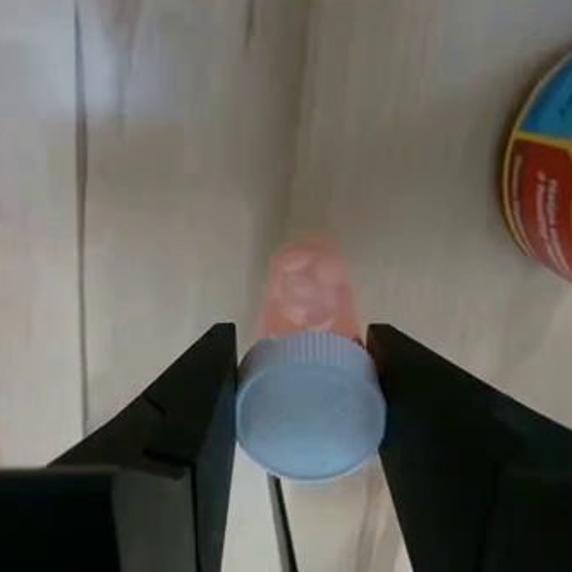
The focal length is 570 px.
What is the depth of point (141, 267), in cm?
20.8
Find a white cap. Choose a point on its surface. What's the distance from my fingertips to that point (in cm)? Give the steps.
Where the fingertips would meet: at (313, 360), depth ≈ 10.9 cm
White cap: at (310, 401), depth ≈ 9.2 cm
Ahead = object depth - fingertip depth = 9.2 - 10.9 = -1.7 cm
Right of the fingertips ≈ -0.2 cm
Down from the fingertips ≈ 0.4 cm
Distance = √(ahead² + right² + down²) = √((-1.7)² + (-0.2)² + 0.4²) = 1.8 cm
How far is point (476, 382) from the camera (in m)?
0.08
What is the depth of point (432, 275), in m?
0.17
